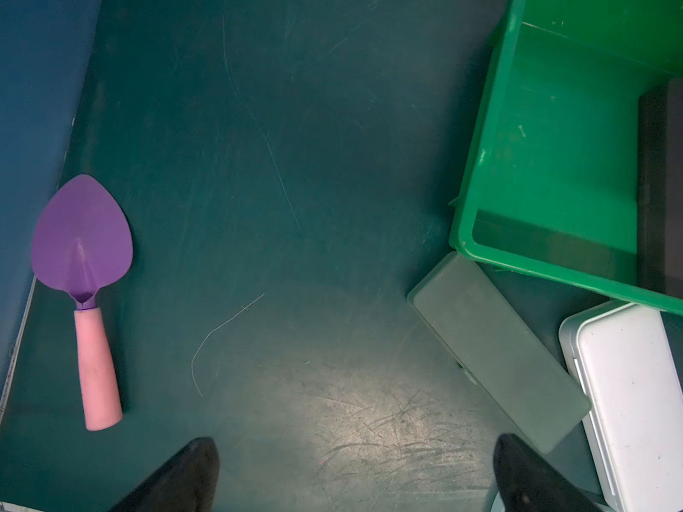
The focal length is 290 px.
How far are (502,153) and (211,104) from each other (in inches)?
11.13

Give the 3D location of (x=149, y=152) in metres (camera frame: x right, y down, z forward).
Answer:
(-0.177, -0.088, 0.280)

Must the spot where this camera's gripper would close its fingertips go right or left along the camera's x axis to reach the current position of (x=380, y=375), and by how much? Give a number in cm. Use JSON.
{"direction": "right", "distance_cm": 3.4}

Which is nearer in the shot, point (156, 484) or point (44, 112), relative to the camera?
point (156, 484)

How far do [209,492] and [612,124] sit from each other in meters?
0.415

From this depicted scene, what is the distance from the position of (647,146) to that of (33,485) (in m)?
0.663

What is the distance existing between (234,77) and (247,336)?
0.748ft

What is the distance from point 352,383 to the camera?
27.6 centimetres

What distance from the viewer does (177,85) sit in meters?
0.281

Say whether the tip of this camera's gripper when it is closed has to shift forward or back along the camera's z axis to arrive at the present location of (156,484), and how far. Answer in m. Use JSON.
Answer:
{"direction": "back", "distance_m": 0.021}

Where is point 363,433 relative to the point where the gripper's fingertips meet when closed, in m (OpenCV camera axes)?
(0.017, 0.110, 0.183)

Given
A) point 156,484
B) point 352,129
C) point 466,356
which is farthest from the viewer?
point 352,129

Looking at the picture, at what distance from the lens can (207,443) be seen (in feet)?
0.300

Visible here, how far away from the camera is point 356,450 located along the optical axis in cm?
27.5

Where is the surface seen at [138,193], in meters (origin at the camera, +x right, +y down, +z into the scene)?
(-0.186, -0.053, 0.279)

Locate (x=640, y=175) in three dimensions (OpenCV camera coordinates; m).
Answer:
(0.301, -0.076, 0.274)

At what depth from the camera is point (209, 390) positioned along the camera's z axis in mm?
276

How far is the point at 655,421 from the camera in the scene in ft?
0.823

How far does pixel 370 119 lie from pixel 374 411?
267 millimetres

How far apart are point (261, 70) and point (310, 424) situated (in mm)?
321

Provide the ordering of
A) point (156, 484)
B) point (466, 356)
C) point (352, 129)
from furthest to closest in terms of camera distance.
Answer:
1. point (352, 129)
2. point (466, 356)
3. point (156, 484)

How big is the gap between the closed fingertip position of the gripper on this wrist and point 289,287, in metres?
0.194

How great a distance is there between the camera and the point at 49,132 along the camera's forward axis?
0.276m

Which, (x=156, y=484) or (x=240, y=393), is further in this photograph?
(x=240, y=393)

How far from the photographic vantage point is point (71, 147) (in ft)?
0.920

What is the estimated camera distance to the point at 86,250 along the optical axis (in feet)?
0.855
